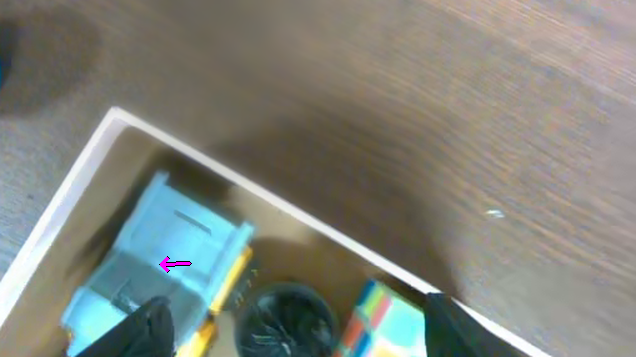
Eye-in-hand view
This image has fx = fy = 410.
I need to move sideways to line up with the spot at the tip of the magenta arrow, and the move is 2 inches left.
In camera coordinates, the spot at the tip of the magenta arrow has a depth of 6 inches.
